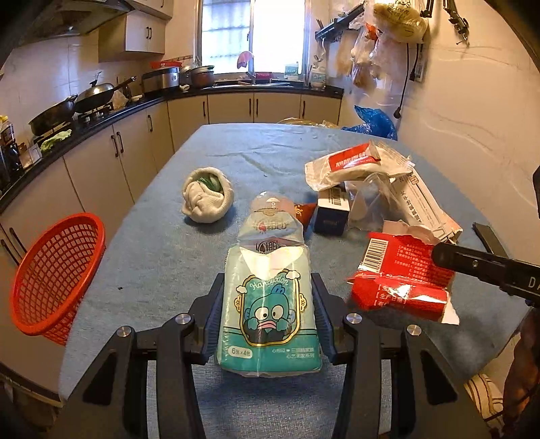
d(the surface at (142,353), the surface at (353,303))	6.2 inches
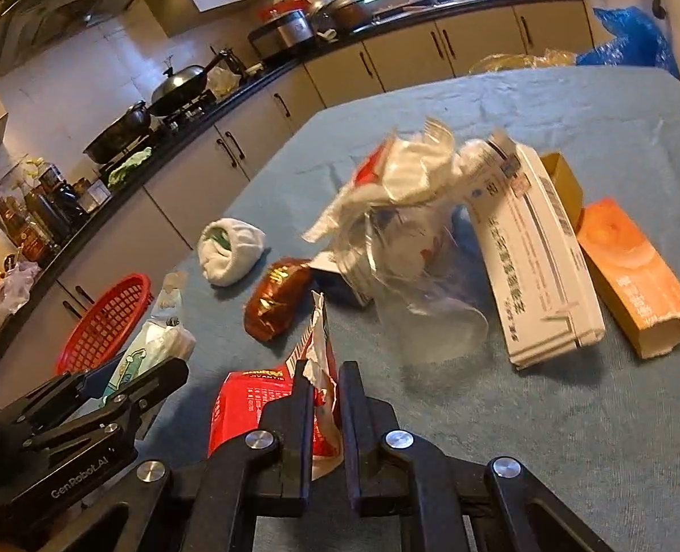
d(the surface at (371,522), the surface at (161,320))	6.7 inches
